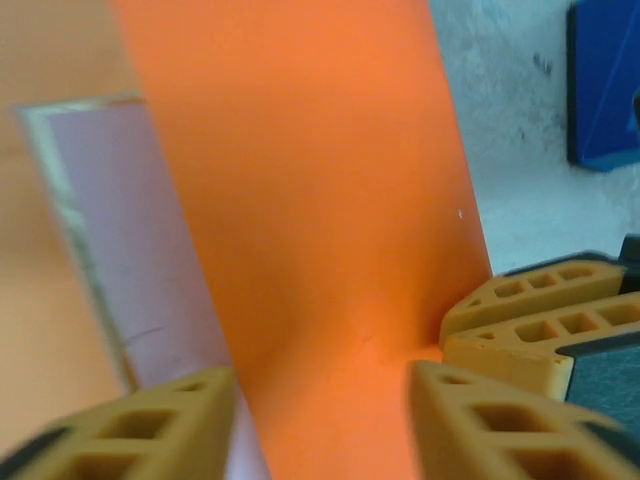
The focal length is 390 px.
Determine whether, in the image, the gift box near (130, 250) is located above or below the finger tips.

above

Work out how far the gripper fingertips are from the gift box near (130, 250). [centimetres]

~5.7 centimetres

